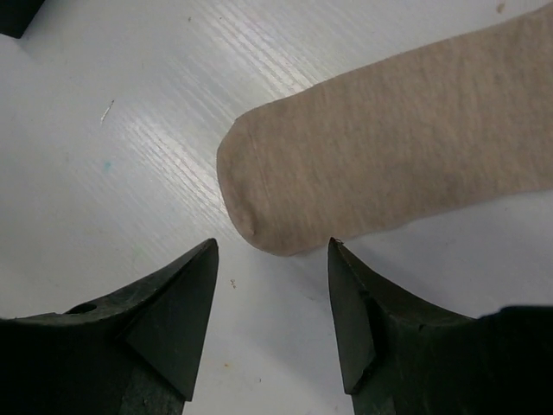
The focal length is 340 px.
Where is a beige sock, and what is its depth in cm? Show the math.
Location: (441, 127)
Edges: (375, 64), (426, 215)
Size in the image = √((426 - 375)² + (215 - 64)²) = 159 px
Actual size ≈ 7.7 cm
Distance from the camera = focal length × actual size / size in the image = 340 × 7.7 / 159 = 16.5 cm
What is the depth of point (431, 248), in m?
0.176
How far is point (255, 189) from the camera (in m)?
0.177
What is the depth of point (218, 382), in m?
0.216
